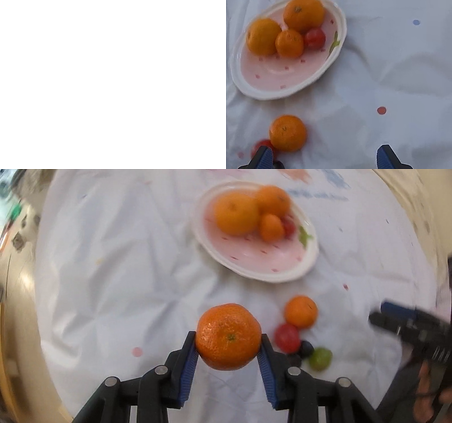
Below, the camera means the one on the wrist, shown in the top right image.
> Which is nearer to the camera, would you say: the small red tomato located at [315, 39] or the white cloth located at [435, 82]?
The white cloth.
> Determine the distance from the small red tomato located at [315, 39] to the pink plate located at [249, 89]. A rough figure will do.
12 cm.
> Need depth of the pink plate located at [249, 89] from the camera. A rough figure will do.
25 cm.
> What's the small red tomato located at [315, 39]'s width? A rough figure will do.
3 cm.
